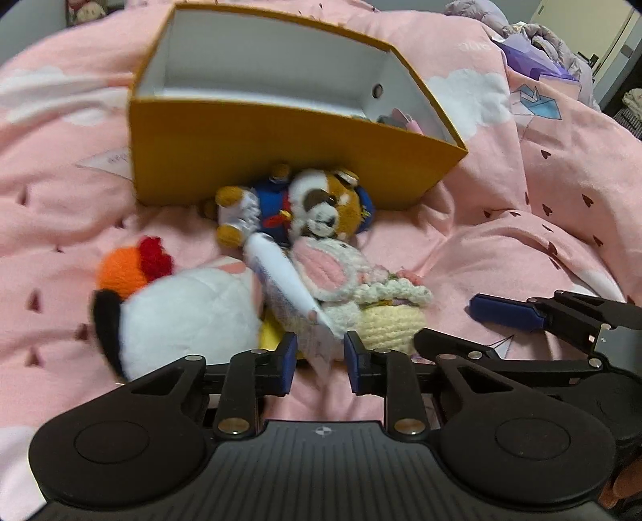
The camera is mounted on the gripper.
**How far is the spot at pixel column 69, row 240 from where the picture was taken, in centimetres? Format: JSON**
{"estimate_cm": 15.2}

**Which of these two is further from the camera: the spot at pixel column 124, row 307, the spot at pixel column 370, row 148? Format: JSON**
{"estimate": "spot at pixel column 370, row 148"}

**Depth reading at the spot at pixel column 274, row 291, in centimetres? Format: JSON**
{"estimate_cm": 19.4}

**the spot at pixel column 124, row 127 further from lens than the spot at pixel column 160, row 401
Format: JSON**
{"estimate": true}

**Would you say the spot at pixel column 105, row 176 sits under 40 cm away from the camera? Format: JSON**
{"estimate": true}

**How far apart are the spot at pixel column 124, row 127 and the spot at pixel column 69, row 240 in real space, point to point, in centimetres? Format: JSON**
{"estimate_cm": 12.5}

